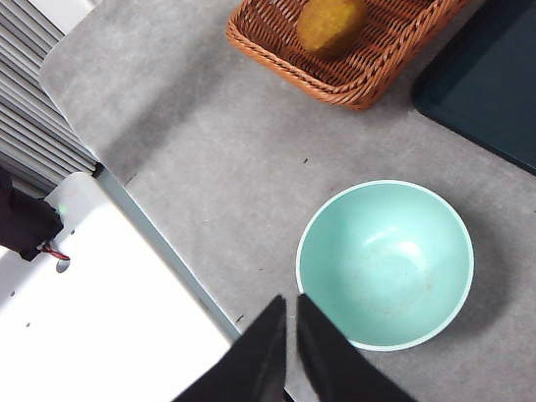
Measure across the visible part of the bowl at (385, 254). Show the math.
Actual span ≈ 12.4 cm
Opposite edges: (328, 200), (448, 323)
Span in the image = sqrt((448 - 328)^2 + (323 - 200)^2) = 172 px
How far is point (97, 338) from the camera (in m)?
0.429
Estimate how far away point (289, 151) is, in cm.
44.0
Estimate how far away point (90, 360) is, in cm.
42.1
